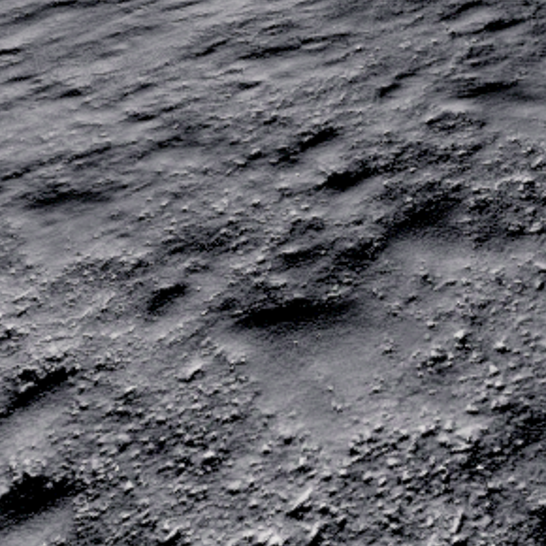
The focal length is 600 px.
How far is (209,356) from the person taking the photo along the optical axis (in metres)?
5.85

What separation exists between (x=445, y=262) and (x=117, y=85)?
7327 millimetres

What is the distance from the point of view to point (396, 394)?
4.99m

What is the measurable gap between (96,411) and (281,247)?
223 centimetres

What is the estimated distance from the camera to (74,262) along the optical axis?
24.3ft

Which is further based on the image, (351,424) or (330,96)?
(330,96)

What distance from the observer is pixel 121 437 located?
5.57m

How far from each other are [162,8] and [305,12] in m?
3.95

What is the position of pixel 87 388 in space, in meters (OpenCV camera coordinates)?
(-1.60, 0.96, 6.04)

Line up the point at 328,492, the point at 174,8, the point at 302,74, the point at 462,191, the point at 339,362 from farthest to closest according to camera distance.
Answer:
the point at 174,8
the point at 302,74
the point at 462,191
the point at 339,362
the point at 328,492

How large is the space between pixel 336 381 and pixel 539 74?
199 inches

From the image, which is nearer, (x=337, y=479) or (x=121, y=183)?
(x=337, y=479)

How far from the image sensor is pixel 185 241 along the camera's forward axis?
23.2ft

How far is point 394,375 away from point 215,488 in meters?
1.58

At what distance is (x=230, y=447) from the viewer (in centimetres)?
518

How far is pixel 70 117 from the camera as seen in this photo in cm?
1021

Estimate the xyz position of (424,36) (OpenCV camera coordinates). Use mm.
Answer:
(2404, -3764, 8885)

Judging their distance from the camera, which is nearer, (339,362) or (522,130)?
(339,362)

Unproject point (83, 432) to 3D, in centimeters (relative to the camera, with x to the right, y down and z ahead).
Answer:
(-152, 126, 572)

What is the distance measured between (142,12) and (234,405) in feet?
35.4

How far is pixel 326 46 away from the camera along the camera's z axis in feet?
31.4

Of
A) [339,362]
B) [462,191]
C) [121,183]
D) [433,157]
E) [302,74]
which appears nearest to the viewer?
[339,362]

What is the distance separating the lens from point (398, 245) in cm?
604
